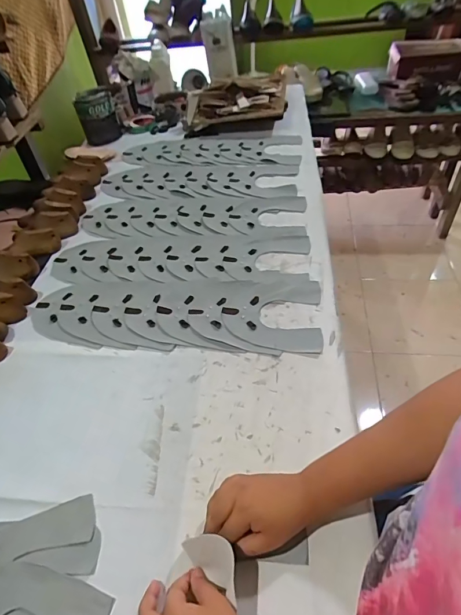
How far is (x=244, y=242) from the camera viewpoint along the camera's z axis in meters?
0.779

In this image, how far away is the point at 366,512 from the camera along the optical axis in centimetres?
43.1

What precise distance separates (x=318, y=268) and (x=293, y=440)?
1.082 ft

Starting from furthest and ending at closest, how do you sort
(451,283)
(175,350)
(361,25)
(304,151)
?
(451,283), (361,25), (304,151), (175,350)

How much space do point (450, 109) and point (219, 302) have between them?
1.280 m

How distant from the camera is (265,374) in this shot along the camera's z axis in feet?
1.874

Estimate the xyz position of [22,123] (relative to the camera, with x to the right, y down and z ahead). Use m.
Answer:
(-0.592, -0.524, 1.092)

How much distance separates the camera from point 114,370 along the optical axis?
0.600m

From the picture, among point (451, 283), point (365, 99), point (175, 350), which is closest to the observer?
point (175, 350)

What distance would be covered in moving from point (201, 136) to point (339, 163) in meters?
0.858

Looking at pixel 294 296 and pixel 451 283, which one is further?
pixel 451 283

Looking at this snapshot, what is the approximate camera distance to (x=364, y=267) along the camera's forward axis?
5.873 ft

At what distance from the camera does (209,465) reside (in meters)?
0.491

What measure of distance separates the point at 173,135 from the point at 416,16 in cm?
91.2

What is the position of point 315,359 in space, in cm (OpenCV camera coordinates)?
(12.8, 7.9, 57.8)

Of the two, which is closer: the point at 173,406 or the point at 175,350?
the point at 173,406

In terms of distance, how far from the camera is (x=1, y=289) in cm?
69.0

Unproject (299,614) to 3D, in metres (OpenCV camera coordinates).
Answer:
(0.069, 0.306, 0.383)

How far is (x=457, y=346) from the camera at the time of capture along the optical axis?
4.804 feet

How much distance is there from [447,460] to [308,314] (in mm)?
432

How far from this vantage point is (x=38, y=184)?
1313 mm

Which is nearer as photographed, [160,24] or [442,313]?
[160,24]

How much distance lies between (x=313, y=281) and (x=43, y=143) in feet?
4.471
